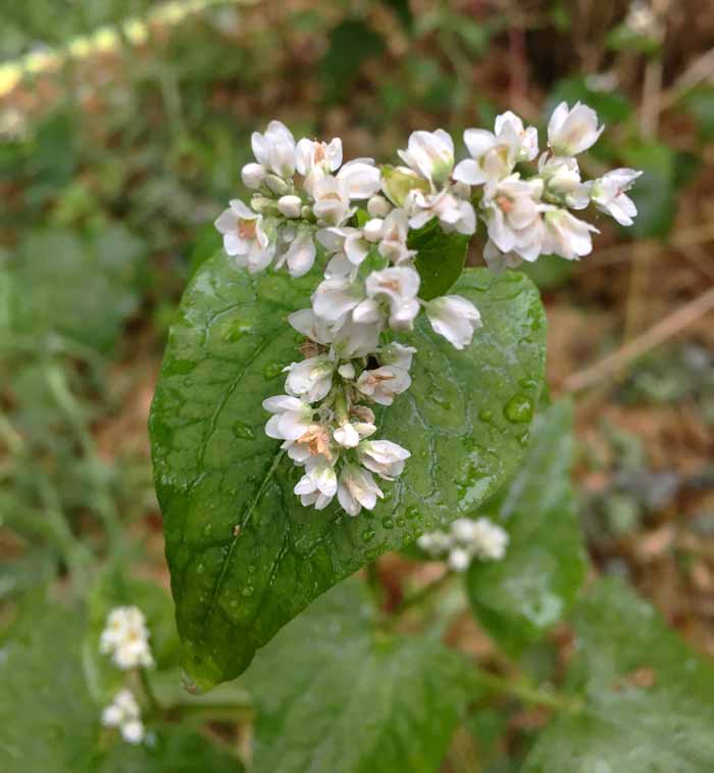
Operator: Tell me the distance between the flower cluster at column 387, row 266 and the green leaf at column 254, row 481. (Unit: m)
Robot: 0.022 m
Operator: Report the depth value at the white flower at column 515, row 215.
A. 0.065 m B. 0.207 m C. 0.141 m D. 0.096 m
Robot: D
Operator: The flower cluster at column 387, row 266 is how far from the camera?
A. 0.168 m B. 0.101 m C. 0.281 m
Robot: B
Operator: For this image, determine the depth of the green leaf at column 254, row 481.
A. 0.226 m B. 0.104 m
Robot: B
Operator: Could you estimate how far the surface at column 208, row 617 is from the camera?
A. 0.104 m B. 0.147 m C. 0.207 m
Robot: A
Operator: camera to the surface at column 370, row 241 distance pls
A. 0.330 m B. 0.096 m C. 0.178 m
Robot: B
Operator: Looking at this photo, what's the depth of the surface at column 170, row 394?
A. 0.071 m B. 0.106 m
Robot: B
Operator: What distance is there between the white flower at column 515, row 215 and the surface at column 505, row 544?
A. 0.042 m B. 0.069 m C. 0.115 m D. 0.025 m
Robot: B
